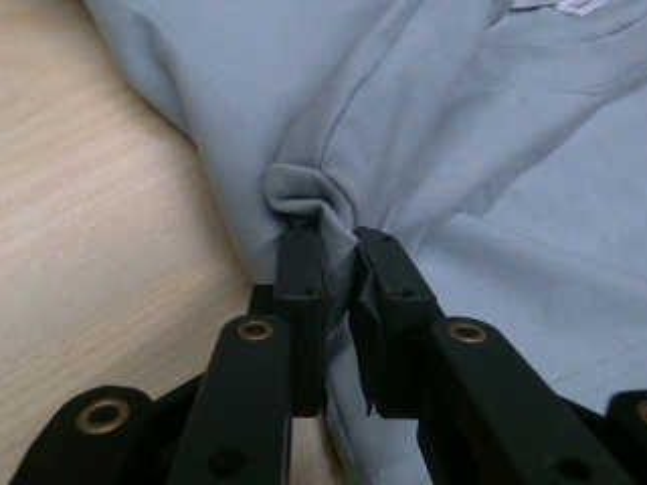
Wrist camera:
What's the depth of the spot at 364,186 in this frame? In mm, please. 115 mm
Which of the spot at 239,336 and the spot at 247,174 is the camera farther from? The spot at 247,174
Okay, the spot at 47,126 versus the spot at 383,269: which one's closer to the camera? The spot at 383,269
please estimate depth for the spot at 75,346
In mm, please. 97 mm
How far away does the spot at 146,249 sit from the point where this was shot? In mm, please. 110 mm
